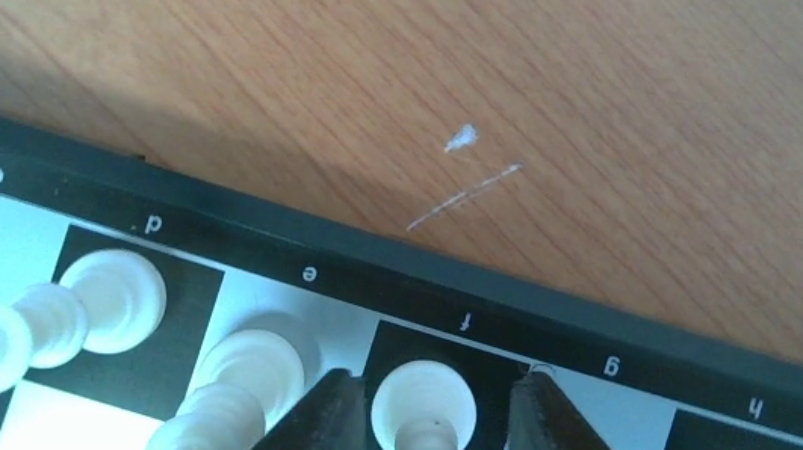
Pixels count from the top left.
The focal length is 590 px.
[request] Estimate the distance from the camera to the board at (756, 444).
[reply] 120 millimeters.
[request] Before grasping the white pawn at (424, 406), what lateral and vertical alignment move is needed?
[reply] 3 millimeters to the left / 10 millimeters down.
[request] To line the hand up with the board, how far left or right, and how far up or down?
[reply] 64 millimeters to the right / 27 millimeters down.
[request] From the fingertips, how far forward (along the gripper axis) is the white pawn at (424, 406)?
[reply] 9 millimeters.
